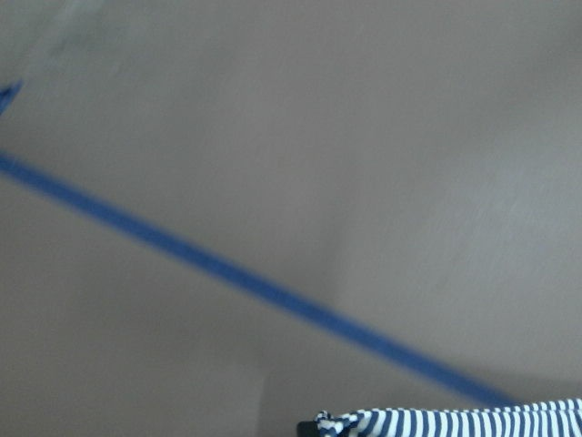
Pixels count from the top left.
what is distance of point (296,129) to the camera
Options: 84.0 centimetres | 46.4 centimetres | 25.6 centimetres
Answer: 25.6 centimetres
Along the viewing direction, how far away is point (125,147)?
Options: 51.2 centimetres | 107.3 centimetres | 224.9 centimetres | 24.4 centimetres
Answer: 24.4 centimetres
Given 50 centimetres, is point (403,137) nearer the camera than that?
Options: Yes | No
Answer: Yes
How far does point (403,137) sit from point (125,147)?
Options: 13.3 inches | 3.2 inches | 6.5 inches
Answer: 6.5 inches
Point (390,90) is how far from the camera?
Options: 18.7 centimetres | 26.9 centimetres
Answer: 26.9 centimetres
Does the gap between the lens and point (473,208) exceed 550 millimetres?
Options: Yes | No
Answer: No
